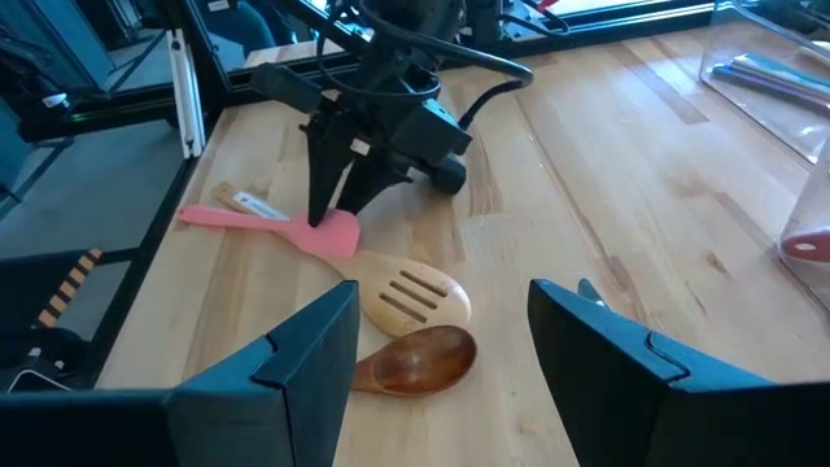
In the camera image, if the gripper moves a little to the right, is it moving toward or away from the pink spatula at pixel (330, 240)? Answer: Away from
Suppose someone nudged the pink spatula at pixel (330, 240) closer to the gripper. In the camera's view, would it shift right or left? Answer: Right
